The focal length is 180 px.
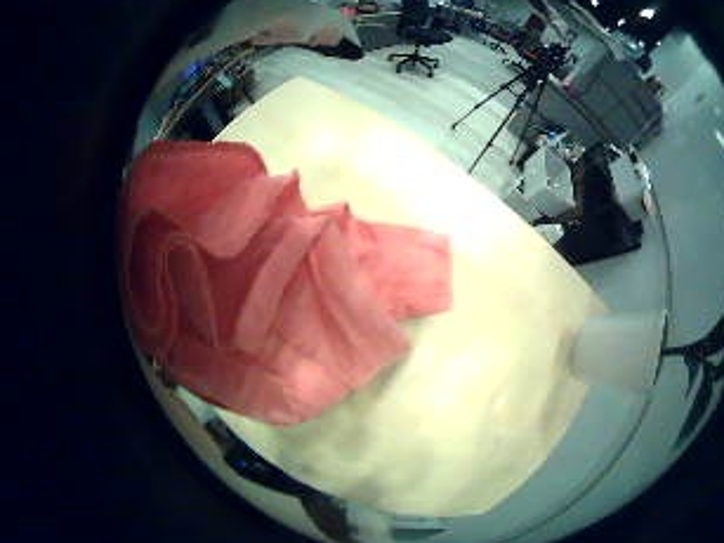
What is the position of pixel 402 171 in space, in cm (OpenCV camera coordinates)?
(6.2, -17.9, 28.2)

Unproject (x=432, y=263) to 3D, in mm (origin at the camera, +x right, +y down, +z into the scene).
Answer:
(103, -10, 250)

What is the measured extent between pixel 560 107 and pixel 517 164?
2.427ft

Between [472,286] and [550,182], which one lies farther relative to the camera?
[550,182]

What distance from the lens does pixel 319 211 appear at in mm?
255

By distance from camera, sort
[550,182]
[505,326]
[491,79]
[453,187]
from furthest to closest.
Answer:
[491,79] > [550,182] > [453,187] > [505,326]

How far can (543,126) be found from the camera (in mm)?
662

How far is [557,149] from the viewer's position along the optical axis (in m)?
0.552

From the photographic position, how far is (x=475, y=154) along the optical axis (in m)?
1.060

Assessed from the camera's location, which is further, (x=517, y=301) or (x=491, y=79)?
(x=491, y=79)

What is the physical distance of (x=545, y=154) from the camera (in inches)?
23.01

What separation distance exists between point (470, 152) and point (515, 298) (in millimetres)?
1476

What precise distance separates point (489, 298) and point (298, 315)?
291 mm

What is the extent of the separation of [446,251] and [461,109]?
1.978 metres

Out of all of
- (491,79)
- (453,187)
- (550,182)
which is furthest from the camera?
(491,79)

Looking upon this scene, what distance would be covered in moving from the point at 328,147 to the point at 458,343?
0.417 m

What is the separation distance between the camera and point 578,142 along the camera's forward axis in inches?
18.02

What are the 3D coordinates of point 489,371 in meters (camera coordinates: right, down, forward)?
(0.189, 0.181, 0.226)

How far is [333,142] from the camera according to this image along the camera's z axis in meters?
0.307

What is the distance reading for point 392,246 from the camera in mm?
257

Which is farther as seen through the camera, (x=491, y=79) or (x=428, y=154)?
(x=491, y=79)

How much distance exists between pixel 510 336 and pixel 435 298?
161 millimetres

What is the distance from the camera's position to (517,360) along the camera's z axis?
0.718 ft
